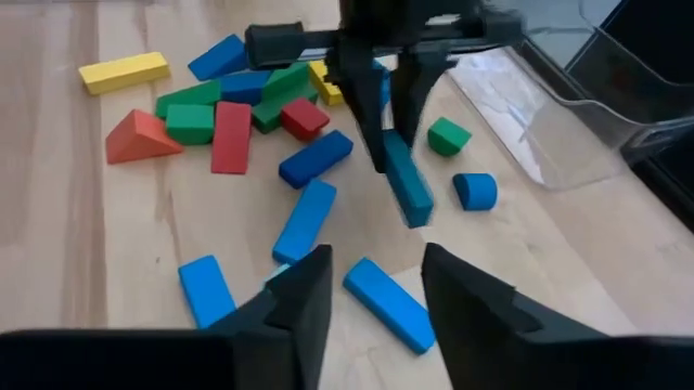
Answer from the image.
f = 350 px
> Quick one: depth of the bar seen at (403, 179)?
The bar seen at (403, 179) sits about 22.3 cm away.
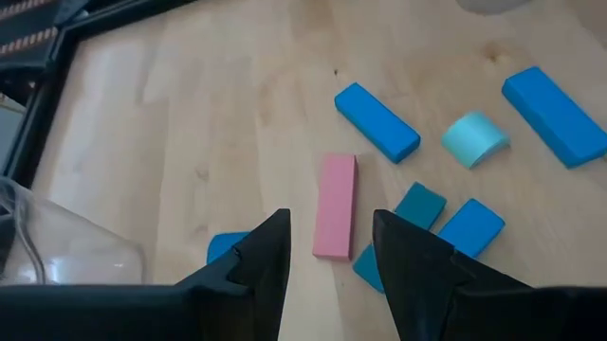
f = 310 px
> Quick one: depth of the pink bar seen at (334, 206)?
The pink bar seen at (334, 206) sits about 21.4 cm away.
